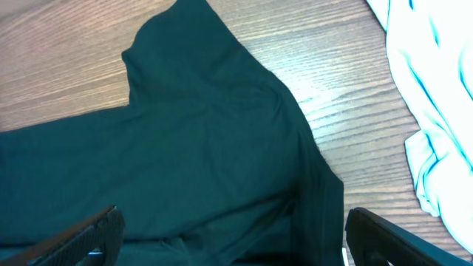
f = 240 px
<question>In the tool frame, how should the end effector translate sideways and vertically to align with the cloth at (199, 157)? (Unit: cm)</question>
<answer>Left 5 centimetres, down 10 centimetres</answer>
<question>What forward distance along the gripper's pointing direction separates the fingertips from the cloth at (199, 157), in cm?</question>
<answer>Approx. 21 centimetres</answer>
